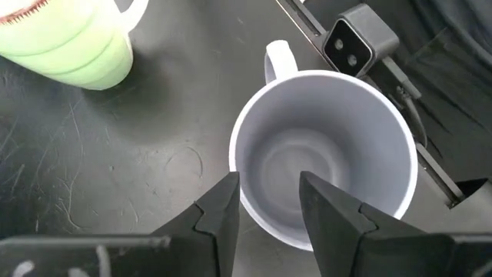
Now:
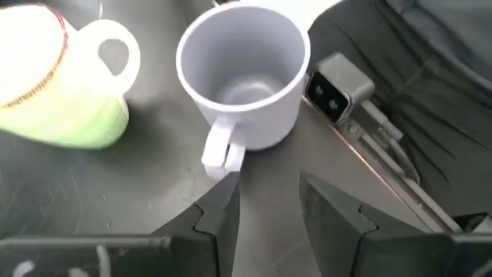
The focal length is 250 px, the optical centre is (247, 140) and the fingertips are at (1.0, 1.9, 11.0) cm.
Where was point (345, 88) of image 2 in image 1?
[369, 40]
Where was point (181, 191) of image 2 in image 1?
[186, 143]
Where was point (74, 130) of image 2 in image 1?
[74, 64]
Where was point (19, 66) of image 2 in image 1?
out of view
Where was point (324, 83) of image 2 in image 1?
[346, 35]
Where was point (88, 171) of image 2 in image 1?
[88, 112]
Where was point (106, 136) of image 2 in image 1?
[108, 77]
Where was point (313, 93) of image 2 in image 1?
[331, 48]
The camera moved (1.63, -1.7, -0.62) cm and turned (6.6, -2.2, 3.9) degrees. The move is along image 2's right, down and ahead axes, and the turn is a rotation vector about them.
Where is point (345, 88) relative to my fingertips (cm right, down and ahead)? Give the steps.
Same point in image 1: (369, 40)
Lens distortion: small
Corrected for the turn = (369, 40) rotated by (-6.6, 2.2, -3.9) degrees = (370, 62)
Shift in y = 62 - 88 = -26 px
Pixels from centre = 62 - 140 = -78 px
Depth = (focal length * move down - pixels from centre * move ahead) / shift = (250 * (-1.7) - (-78) * (-0.62)) / (-26) = (-425 - 48.36) / (-26) = -473.36 / (-26) = 18.2 cm
Right of the camera = (x - centre x) * depth / focal length = (345 - 247) * 18.2 / 250 = 7.1 cm
Down from the camera = (y - centre y) * depth / focal length = (88 - 140) * 18.2 / 250 = -3.8 cm
Offset = (right, down, depth) - fingertips = (7.1, -3.8, 18.2) - (1.0, 1.9, 11.0) = (6.1, -5.7, 7.2) cm
If I closed now, would that point be between the fingertips? no
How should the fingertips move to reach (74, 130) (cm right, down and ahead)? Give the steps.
Same point in image 1: (74, 64)
Lens distortion: small
Corrected for the turn = (74, 64) rotated by (-6.6, 2.2, -3.9) degrees = (88, 107)
Shift in y = 107 - 130 = -23 px
Pixels from centre = 107 - 140 = -33 px
Depth = (focal length * move down - pixels from centre * move ahead) / shift = (250 * (-1.7) - (-33) * (-0.62)) / (-23) = (-425 - 20.46) / (-23) = -445.46 / (-23) = 19.4 cm
Right of the camera ~ -13.6 cm
Down from the camera ~ -0.8 cm
Offset = (right, down, depth) - fingertips = (-13.6, -0.8, 19.4) - (1.0, 1.9, 11.0) = (-14.6, -2.7, 8.4) cm
If I closed now, would that point be between the fingertips? no
